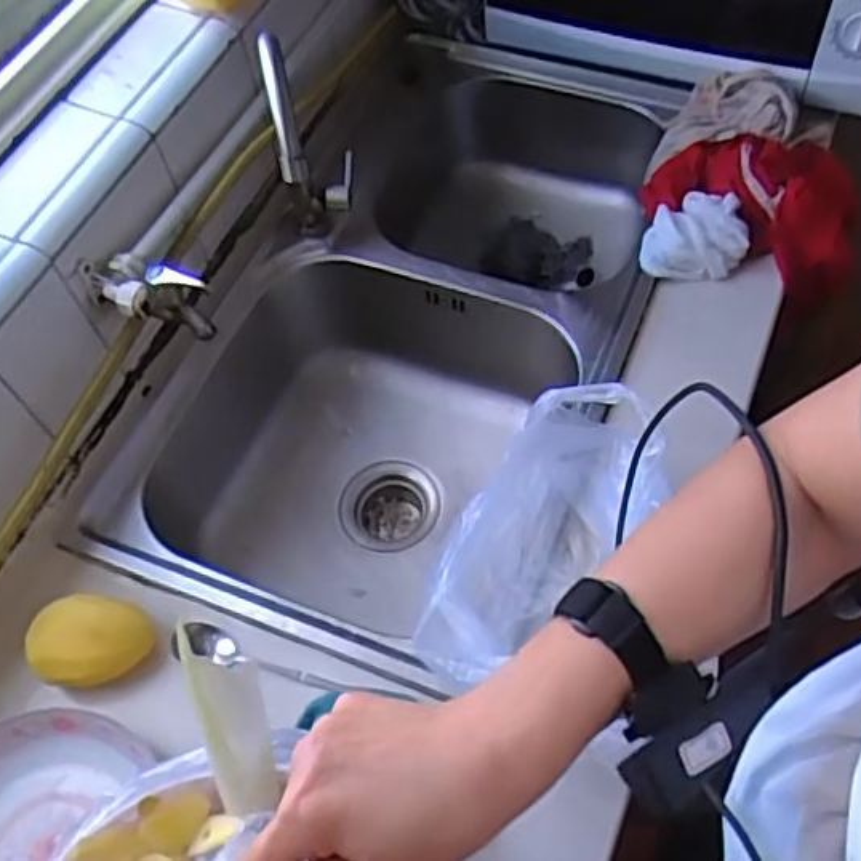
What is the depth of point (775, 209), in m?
0.92
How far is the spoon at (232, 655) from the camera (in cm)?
72.9
